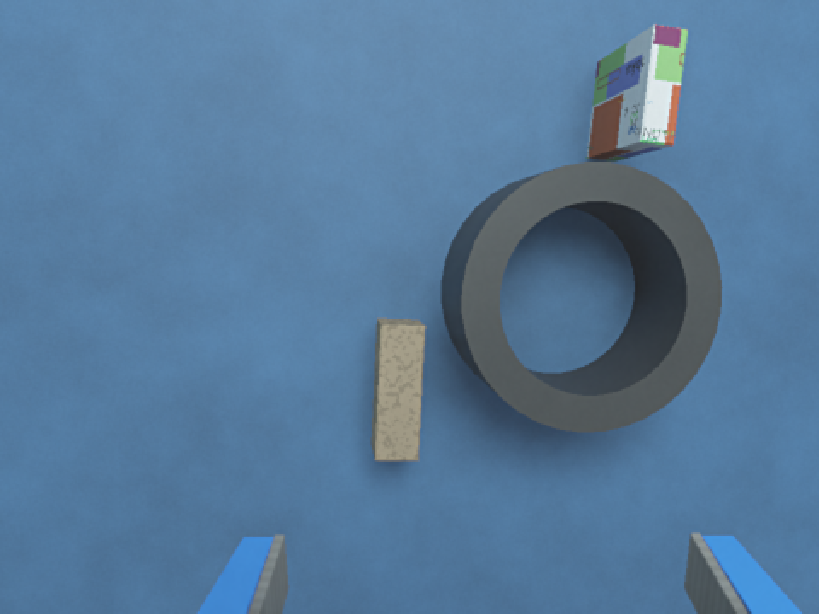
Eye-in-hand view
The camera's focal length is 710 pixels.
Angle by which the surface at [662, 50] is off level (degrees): 2
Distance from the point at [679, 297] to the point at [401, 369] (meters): 0.116
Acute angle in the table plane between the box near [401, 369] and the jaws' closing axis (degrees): 86
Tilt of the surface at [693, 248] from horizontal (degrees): 0
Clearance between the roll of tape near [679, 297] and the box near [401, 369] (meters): 0.012
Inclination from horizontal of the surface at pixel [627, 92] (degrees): 90
